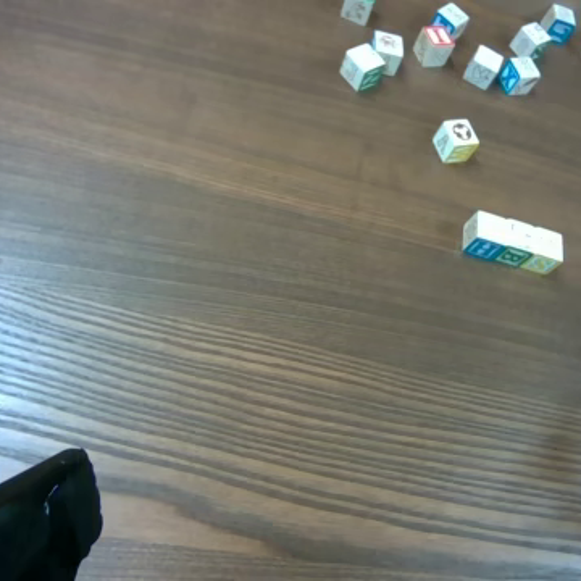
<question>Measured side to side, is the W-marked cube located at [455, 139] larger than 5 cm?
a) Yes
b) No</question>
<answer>b) No</answer>
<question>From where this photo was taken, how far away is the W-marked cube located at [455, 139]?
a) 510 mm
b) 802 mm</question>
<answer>a) 510 mm</answer>
